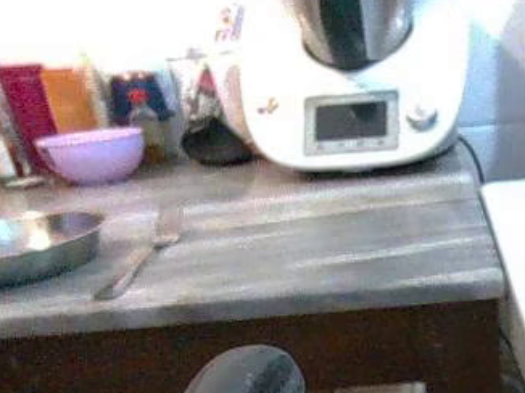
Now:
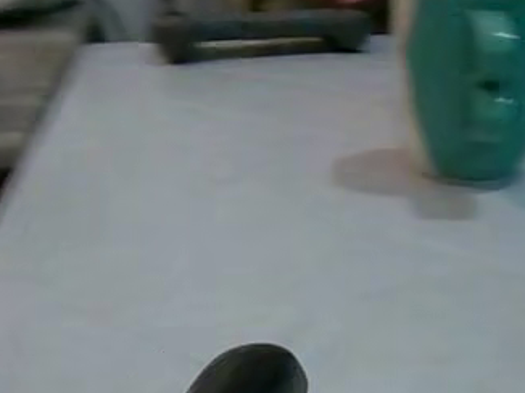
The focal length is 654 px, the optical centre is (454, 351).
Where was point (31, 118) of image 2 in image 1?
[492, 254]
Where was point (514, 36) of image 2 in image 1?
out of view
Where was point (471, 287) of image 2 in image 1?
out of view
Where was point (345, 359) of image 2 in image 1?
out of view
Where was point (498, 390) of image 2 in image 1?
out of view
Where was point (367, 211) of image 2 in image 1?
out of view
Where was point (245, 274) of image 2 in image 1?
out of view
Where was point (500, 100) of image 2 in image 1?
out of view
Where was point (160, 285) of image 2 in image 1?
out of view
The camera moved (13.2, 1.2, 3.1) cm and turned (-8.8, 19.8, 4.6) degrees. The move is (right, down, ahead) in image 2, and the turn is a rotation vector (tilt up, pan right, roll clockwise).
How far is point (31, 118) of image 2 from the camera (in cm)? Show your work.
In image 1: (492, 254)
Lens distortion: too large to triangulate
Estimated depth ≈ 42.6 cm
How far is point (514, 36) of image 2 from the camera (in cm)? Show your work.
In image 1: out of view, so can't triangulate
Estimated depth ≈ 28.6 cm
